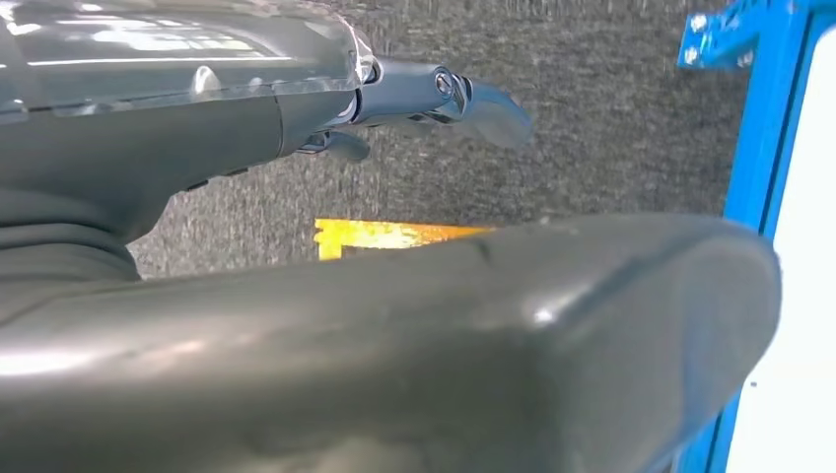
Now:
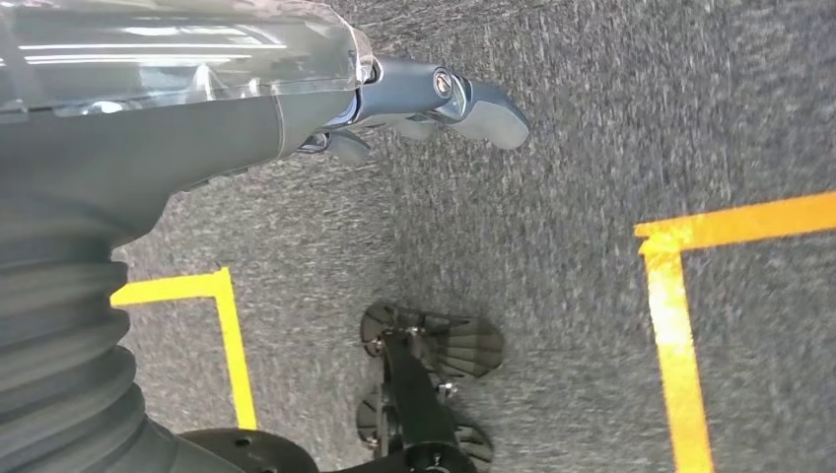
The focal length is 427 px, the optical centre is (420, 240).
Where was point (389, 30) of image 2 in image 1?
out of view
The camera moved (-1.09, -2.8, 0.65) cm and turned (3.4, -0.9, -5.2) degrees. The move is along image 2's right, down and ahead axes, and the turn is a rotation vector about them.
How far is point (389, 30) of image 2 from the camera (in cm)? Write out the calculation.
Same point in image 1: out of view, so can't triangulate
Depth ≈ 50.9 cm
